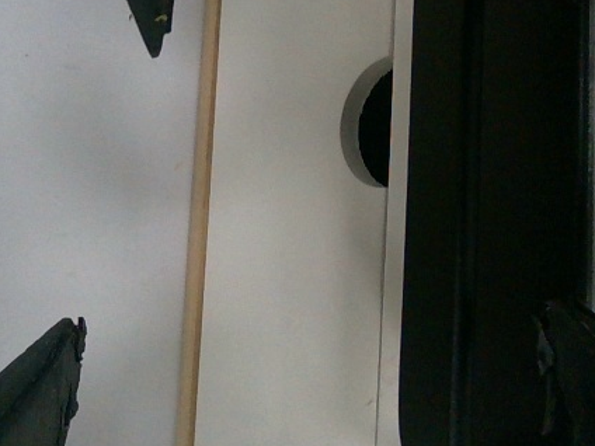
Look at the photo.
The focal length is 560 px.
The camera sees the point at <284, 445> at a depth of 19cm.
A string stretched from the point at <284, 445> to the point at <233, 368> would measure 4cm.
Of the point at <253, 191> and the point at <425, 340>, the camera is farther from the point at <253, 191>.
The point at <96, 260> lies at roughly 23cm from the camera.
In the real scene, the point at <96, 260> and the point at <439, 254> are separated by 16cm, point to point.
